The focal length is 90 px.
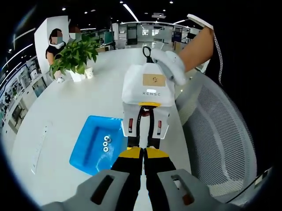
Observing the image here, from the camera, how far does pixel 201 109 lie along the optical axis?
27.0 cm

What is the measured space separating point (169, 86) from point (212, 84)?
233 millimetres

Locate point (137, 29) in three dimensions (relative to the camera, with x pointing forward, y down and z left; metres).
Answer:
(4.109, -4.484, 0.305)

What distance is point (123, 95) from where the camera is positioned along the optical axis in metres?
0.118

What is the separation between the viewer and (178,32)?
384.8 cm

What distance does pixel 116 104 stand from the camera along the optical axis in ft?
1.209

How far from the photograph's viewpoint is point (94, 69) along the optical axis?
2.281 ft

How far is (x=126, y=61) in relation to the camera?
2.565ft

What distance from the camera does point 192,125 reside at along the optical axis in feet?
0.953

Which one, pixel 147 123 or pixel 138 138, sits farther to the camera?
pixel 147 123

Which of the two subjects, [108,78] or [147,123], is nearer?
[147,123]

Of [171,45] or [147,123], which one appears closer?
[147,123]

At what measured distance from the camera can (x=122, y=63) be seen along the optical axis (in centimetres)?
74.7

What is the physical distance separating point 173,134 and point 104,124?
214mm

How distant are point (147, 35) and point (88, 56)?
213.77 inches

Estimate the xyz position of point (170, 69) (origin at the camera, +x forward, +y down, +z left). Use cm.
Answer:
(10.4, -4.4, -3.4)

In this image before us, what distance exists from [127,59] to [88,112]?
27.24 inches

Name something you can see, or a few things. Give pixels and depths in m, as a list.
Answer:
- blue container (88, 154): 0.210 m
